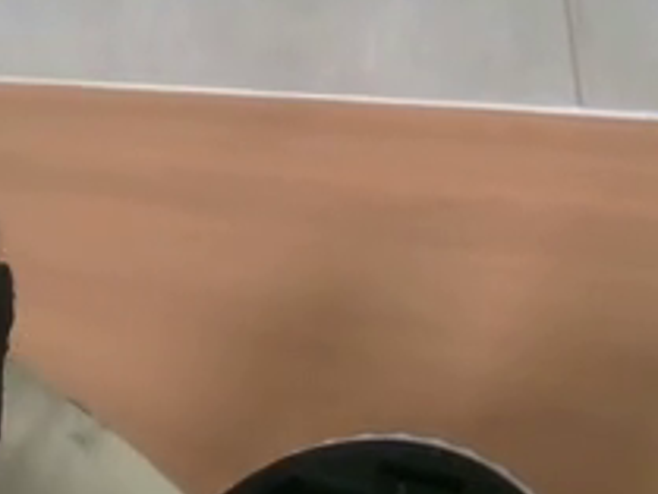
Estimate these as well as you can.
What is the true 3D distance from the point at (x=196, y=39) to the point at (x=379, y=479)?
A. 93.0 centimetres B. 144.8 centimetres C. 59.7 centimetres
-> C. 59.7 centimetres
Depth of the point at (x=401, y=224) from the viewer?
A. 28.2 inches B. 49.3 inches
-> A. 28.2 inches
